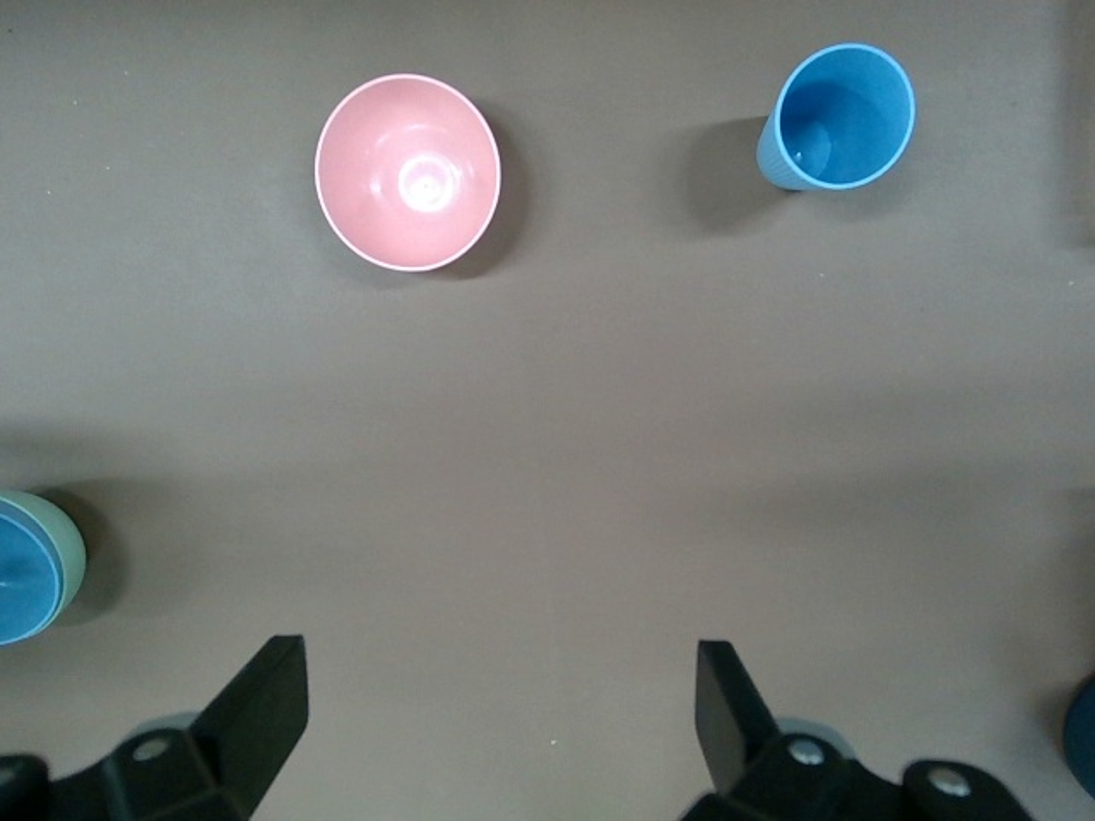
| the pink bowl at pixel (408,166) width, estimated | 13.5 cm. |
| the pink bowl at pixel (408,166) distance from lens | 51.4 cm. |
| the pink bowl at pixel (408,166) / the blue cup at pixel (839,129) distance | 32.3 cm. |
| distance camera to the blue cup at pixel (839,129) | 47.8 cm. |
